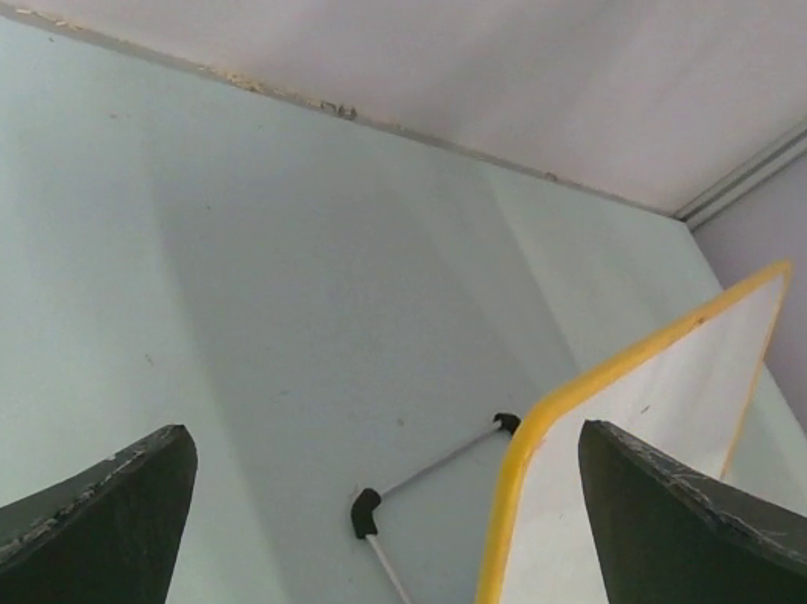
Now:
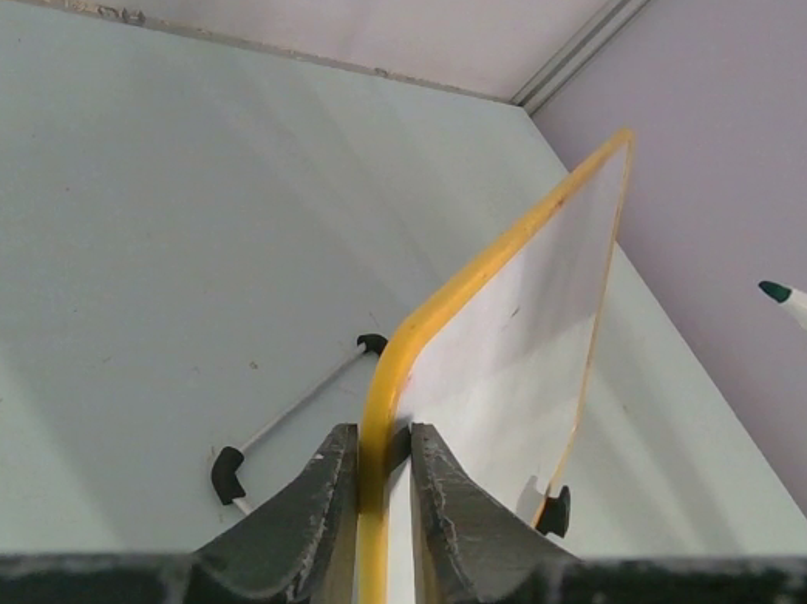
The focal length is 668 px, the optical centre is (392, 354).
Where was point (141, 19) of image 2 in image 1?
[353, 114]
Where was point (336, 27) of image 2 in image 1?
[517, 134]
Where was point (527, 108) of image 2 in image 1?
[690, 224]
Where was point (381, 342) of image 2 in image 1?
[514, 421]
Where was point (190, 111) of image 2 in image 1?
[382, 196]
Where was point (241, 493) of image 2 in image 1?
[374, 531]
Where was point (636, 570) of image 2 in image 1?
on the gripper
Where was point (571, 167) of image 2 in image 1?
[725, 285]
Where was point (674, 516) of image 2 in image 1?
out of view
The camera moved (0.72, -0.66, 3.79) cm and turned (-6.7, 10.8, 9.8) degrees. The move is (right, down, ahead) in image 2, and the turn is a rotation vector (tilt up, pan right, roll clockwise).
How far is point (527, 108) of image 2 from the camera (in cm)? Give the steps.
Match in image 1: (690, 224)
Lens distortion: small
With the camera's turn undone = (690, 224) rotated by (6.7, -10.8, -9.8) degrees = (525, 114)
Parallax in y = 114 - 108 = 6 px, too small to triangulate
Depth ≈ 85.7 cm
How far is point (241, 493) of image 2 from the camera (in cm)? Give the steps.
Match in image 1: (374, 531)
Lens distortion: small
With the camera's turn undone = (374, 531) rotated by (6.7, -10.8, -9.8) degrees = (272, 463)
Parallax in x = 272 - 241 = 31 px
Pixels from centre = 272 - 392 = -120 px
Depth = (focal length × move right - pixels from centre × move ahead) / parallax = (668 × 0.72 - (-120) × 3.79) / 31 = (480.96 - (-454.8)) / 31 = 935.76 / 31 = 30.2 cm
